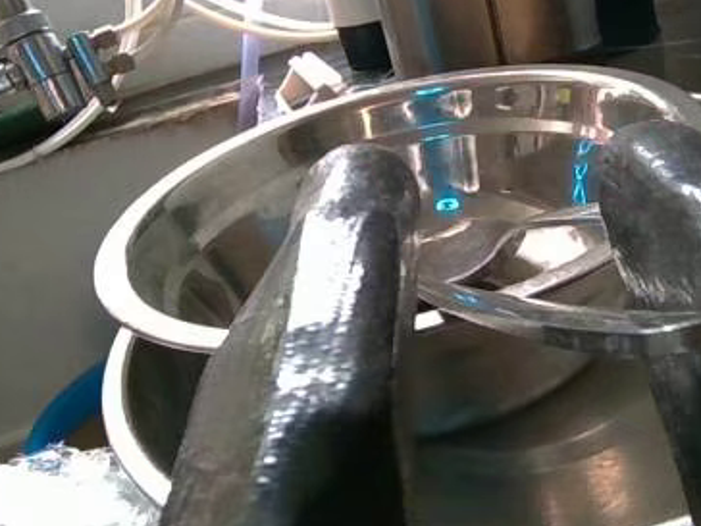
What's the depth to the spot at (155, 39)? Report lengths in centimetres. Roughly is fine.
42 centimetres
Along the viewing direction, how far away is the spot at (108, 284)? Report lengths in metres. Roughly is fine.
0.18 metres
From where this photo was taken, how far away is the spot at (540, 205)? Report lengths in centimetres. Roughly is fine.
20 centimetres
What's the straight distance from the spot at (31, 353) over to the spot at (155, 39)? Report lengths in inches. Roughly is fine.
13 inches
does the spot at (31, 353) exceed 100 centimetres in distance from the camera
Nope
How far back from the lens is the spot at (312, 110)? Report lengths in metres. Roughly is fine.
0.24 metres
